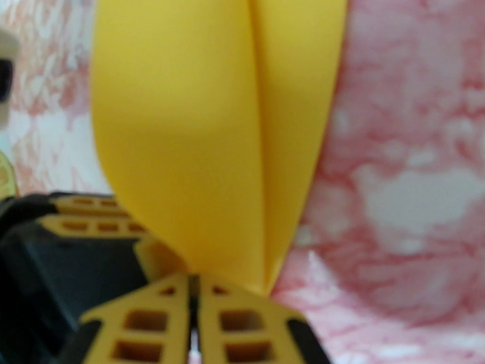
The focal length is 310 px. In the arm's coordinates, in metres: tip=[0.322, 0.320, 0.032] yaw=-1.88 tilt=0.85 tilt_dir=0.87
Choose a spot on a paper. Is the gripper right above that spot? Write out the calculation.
Paper: pixel (186, 96)
Spot straight below the gripper: (238, 271)
Gap right in the image ≈ -0.006 m
Gap up in the image ≈ 0.060 m
Image right, in the arm's axes = (cos(yaw), sin(yaw)) = (cos(-1.88), sin(-1.88)) = (-0.304, -0.953)
Image up, in the arm's axes = (-sin(yaw), cos(yaw)) = (0.953, -0.304)
Move = gap right × image right + gap up × image up = -0.006 × (-0.304, -0.953) + 0.060 × (0.953, -0.304) = (0.059, -0.013) m
Target = tip + move = (0.322, 0.320) + (0.059, -0.013) = (0.381, 0.307) m
Distance to move = √(0.059² + (-0.013)²) = 0.060 m
Lined up (within 0.02 m)? 0.060 ≥ 0.02, so no
